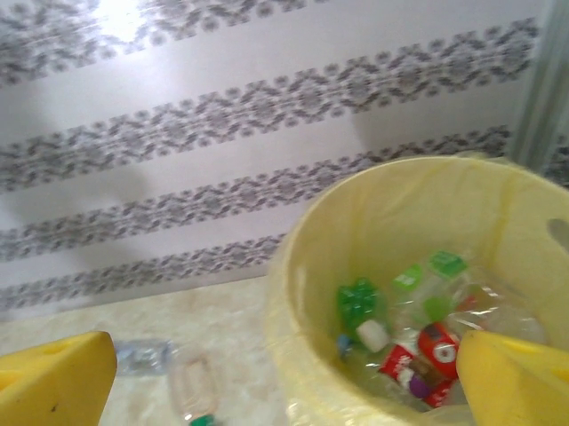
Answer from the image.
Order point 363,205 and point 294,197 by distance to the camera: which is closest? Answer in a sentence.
Point 363,205 and point 294,197 differ in depth, and the closer of them is point 363,205.

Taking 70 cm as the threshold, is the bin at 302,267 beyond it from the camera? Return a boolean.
False

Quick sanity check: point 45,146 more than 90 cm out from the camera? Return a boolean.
False

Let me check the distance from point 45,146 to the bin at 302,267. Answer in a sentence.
Measured in 3D, the distance from point 45,146 to the bin at 302,267 is 38.2 cm.

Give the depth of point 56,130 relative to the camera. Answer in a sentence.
The camera is separated from point 56,130 by 44.3 cm.

